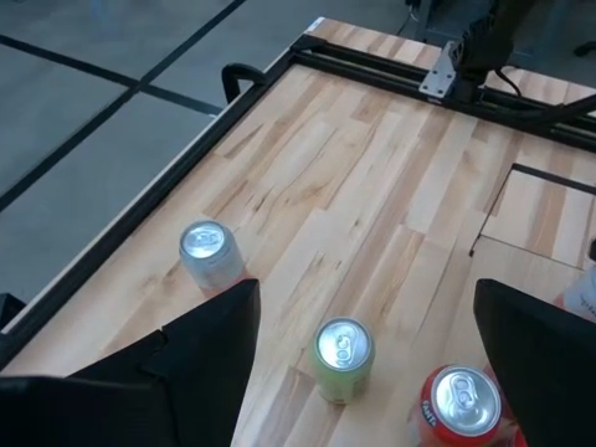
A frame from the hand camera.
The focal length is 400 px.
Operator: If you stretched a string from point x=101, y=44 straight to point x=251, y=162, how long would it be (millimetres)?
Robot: 2282
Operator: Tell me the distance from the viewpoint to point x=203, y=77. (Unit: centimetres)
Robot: 223.3
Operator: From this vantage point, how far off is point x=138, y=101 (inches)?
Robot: 84.4
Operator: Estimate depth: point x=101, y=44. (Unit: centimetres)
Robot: 248.5
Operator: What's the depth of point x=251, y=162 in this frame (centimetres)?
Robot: 71.8
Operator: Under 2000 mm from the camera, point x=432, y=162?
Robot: yep
